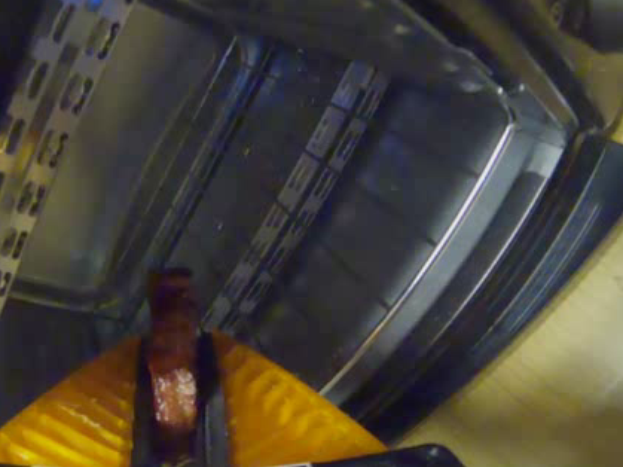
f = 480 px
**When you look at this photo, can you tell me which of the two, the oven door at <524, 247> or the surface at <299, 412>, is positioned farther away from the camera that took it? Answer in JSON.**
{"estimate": "oven door at <524, 247>"}

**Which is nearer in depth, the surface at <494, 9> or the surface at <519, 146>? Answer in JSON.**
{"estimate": "surface at <494, 9>"}

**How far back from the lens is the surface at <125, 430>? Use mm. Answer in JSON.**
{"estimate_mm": 89}

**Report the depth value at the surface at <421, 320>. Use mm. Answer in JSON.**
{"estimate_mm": 173}

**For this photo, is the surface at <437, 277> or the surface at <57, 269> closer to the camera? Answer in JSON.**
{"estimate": "surface at <437, 277>"}

